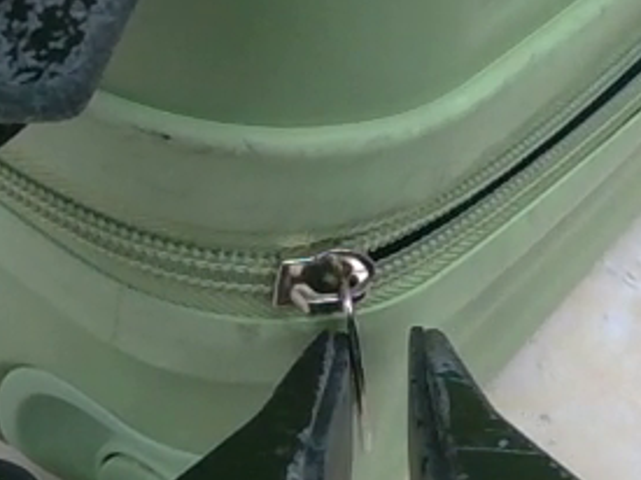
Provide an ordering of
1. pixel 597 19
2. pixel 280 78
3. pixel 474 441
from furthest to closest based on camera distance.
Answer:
pixel 597 19 → pixel 280 78 → pixel 474 441

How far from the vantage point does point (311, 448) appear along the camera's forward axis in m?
0.10

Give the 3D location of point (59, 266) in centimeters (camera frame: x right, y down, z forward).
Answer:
(-3.9, 0.4, 15.5)

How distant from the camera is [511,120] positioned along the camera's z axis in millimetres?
151

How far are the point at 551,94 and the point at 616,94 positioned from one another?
0.132 ft

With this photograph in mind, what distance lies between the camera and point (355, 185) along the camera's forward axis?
13.1 cm

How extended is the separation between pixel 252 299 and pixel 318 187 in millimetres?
22

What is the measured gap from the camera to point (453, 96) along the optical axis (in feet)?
0.44

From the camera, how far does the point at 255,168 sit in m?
0.12

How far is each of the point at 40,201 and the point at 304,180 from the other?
0.140 ft

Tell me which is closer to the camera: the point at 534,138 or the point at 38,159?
the point at 38,159

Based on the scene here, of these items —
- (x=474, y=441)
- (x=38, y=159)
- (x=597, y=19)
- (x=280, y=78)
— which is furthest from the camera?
(x=597, y=19)

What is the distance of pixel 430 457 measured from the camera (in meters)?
0.10

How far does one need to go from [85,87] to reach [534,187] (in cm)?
11.6

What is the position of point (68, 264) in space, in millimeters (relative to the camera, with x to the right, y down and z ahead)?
(-37, 4, 152)

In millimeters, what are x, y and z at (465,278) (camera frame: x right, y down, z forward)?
(24, 6, 168)

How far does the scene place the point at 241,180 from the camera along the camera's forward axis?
0.416ft

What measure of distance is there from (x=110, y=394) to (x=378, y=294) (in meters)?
0.06

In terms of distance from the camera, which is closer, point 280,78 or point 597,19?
point 280,78

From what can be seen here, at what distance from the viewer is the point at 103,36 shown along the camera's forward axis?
0.07 meters

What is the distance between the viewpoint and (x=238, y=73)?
0.12 metres

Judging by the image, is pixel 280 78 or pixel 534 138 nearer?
pixel 280 78
